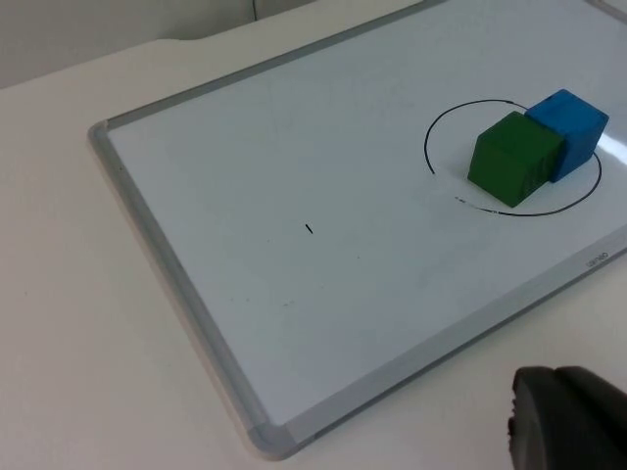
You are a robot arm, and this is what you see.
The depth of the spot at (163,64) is 67.3cm.
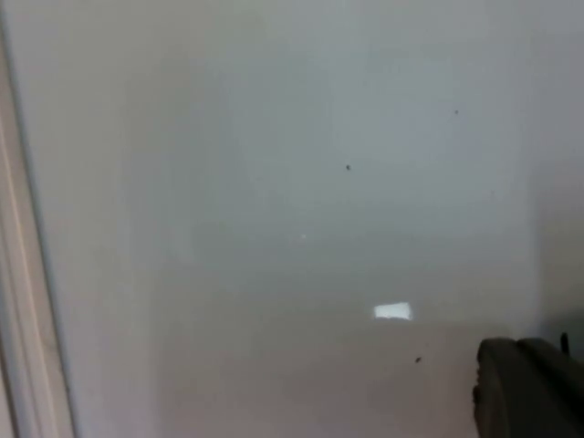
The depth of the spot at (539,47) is 12.6cm.
